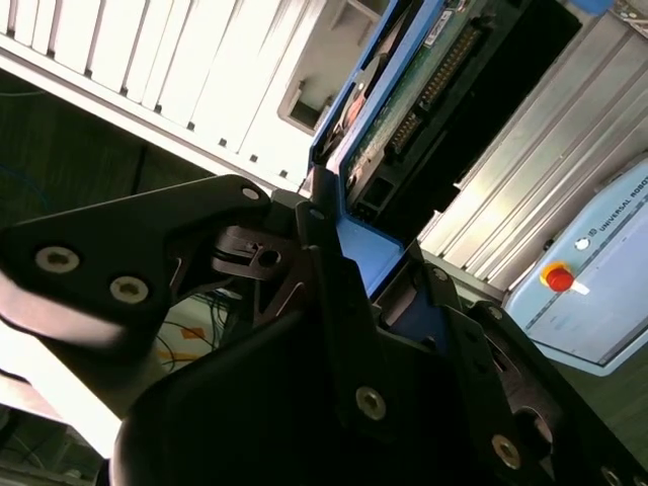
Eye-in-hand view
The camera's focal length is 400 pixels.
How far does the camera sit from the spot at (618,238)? It's roughly 48.2 cm from the lens.
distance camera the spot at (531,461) Depth: 7.1 cm.
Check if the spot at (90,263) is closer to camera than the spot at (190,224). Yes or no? Yes.
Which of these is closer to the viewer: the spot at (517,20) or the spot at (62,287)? The spot at (62,287), by the look of it.
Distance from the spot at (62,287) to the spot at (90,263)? Roughly 0.7 cm.
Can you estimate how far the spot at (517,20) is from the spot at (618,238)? They're about 49.0 cm apart.
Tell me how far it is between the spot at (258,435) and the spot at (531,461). The distance is about 5.0 cm.
